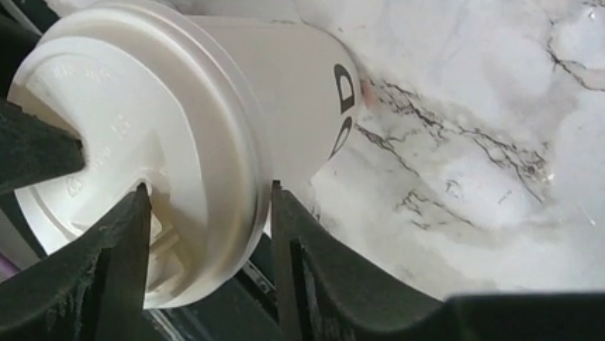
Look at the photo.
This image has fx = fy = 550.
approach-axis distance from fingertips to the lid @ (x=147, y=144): 0.4 in
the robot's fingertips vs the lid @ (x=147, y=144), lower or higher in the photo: lower
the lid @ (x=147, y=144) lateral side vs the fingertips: left
